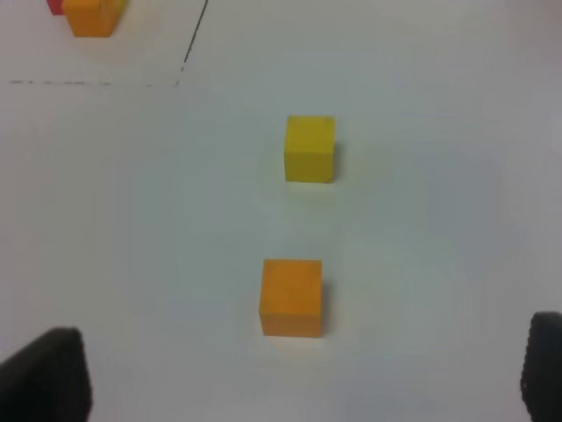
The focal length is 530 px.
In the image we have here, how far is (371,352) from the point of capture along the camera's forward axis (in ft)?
1.18

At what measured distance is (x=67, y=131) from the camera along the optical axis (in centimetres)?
50.7

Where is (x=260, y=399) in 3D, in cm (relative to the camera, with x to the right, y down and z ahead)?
(-1.2, 12.0, 34.5)

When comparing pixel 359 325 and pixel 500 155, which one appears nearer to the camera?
pixel 359 325

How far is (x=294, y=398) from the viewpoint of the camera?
34.4 centimetres

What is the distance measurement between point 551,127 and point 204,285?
0.33 m

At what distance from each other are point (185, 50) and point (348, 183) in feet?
0.82

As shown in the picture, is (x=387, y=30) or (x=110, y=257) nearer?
(x=110, y=257)

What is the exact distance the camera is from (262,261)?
40.8 centimetres

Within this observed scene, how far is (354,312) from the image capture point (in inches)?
14.86

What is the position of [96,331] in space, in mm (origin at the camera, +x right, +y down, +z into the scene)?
(-131, 83, 381)

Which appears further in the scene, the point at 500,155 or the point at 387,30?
the point at 387,30

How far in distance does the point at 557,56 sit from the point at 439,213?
23.8 cm

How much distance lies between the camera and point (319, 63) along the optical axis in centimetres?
54.6

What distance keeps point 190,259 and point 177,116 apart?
0.542 feet

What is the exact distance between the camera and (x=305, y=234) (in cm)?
42.0

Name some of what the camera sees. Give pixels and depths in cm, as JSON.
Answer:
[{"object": "building block template", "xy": [92, 16], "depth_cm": 56.5}]

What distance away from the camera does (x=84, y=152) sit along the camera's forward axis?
19.25 inches
